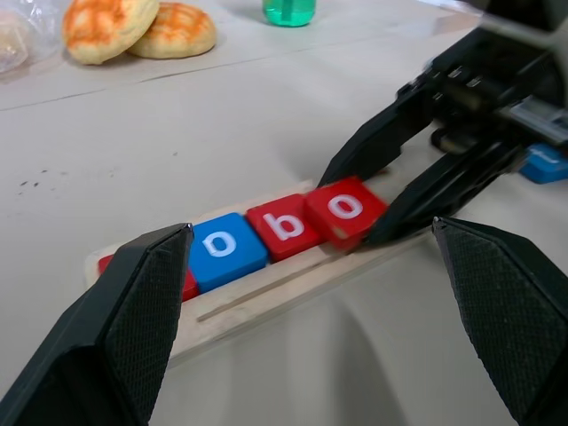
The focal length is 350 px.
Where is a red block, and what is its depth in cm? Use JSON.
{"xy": [279, 222], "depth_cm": 16.0}
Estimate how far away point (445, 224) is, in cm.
9.8
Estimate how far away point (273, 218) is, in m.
0.161
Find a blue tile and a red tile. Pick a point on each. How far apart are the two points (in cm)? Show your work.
Blue tile: at (227, 250), depth ≈ 14.8 cm
Red tile: at (192, 292), depth ≈ 13.3 cm
Difference in the image plane ≈ 1.8 cm
Depth difference = 14.8 - 13.3 = 1.5 cm
Distance = √(difference in the image plane² + depth difference²) = √(1.8² + 1.5²) = 2.3 cm
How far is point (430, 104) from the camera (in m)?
0.173
